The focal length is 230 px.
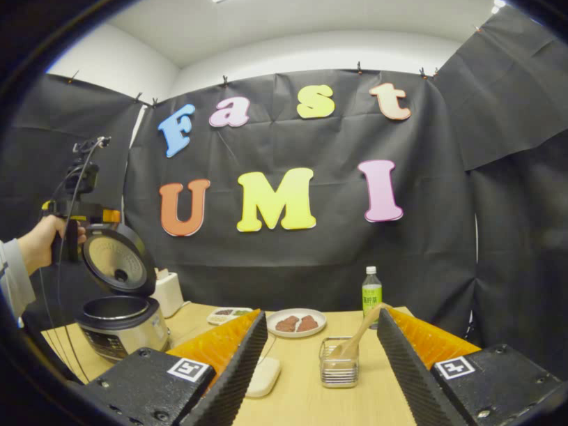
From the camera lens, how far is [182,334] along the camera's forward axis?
577 mm

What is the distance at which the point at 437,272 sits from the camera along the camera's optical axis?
30.68 inches

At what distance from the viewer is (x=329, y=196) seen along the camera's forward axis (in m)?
0.956

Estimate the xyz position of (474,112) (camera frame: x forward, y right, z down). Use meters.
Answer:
(0.653, 0.856, -0.573)

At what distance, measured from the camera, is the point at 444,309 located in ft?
2.422

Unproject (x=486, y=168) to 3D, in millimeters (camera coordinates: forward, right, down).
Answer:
(652, 864, -247)

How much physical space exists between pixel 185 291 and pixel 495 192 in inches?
60.49

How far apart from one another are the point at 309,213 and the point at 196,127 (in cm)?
87.1

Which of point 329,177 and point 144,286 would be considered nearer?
point 144,286

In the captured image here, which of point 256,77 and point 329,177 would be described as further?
point 256,77

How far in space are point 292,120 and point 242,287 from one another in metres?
0.948

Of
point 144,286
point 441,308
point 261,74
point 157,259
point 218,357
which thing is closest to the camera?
point 218,357

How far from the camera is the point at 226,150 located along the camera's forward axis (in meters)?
1.090

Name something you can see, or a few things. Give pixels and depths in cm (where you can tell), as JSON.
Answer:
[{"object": "wire chopstick holder", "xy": [338, 372]}, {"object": "wooden spoon", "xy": [361, 331]}, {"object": "green-labelled bottle", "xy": [370, 294], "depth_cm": 60.2}, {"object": "rice cooker", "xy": [124, 322]}, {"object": "small tray", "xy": [227, 314], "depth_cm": 77.0}, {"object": "wooden table", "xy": [318, 416]}]

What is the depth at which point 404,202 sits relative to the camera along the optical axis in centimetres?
86.6

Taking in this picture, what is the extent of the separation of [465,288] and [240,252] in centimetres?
108.2

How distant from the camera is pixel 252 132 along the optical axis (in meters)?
1.078

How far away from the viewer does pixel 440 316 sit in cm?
73.9
